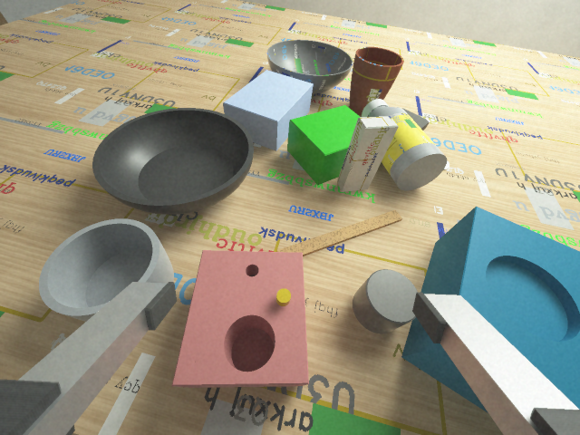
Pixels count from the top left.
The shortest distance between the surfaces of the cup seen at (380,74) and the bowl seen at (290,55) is 0.8 cm.
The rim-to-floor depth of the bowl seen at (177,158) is 2.9 cm.
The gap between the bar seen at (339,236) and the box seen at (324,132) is 5.5 cm.
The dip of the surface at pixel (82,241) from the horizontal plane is 88 degrees.
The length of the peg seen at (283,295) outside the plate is 0.7 cm.
